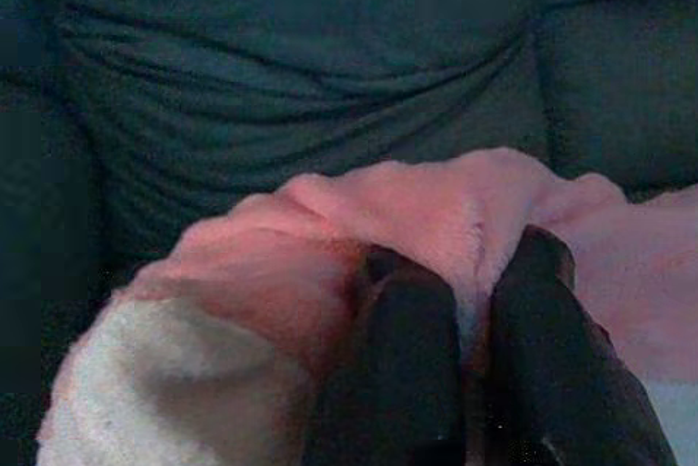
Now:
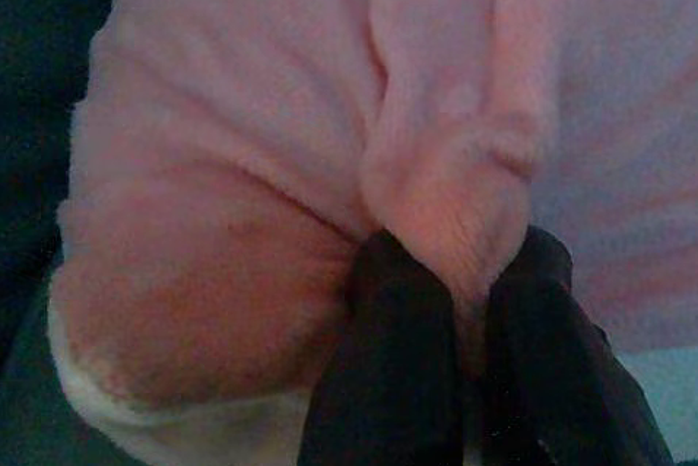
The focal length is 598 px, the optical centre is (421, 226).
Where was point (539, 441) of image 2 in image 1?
on the gripper
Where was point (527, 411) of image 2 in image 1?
on the gripper
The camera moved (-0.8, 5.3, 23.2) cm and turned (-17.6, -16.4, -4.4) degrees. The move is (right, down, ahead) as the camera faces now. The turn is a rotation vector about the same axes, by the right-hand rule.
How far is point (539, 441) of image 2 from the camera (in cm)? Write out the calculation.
In image 1: it moves with the camera, so can't triangulate
Estimated depth ~ 5.9 cm
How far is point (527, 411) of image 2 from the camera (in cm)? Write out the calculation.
In image 1: it moves with the camera, so can't triangulate
Estimated depth ~ 6.1 cm
